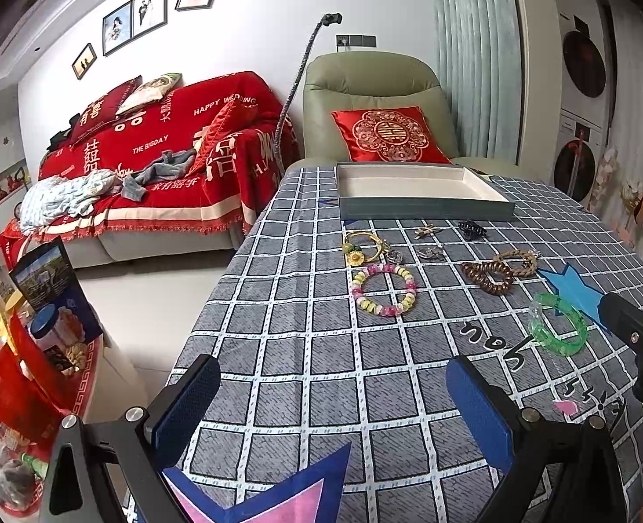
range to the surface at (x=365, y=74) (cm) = 109.7
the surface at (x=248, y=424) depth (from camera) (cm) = 15.5
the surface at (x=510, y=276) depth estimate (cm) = 23.7
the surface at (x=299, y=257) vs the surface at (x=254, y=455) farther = surface at (x=299, y=257)
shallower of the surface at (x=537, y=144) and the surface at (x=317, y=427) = surface at (x=317, y=427)
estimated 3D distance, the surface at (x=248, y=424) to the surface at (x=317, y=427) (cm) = 4.7
